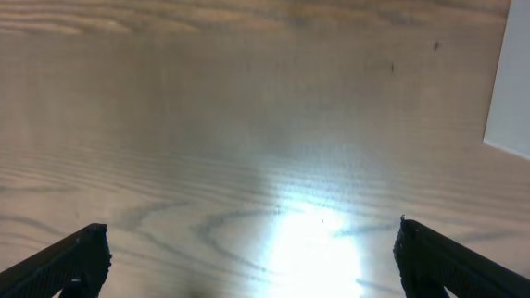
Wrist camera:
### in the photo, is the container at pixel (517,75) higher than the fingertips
Yes.

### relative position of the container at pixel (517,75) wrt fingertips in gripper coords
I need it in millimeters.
217 mm to the right, 8 mm up and 163 mm forward from the fingertips.

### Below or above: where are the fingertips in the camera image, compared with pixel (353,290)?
In the camera image, the fingertips are above pixel (353,290).

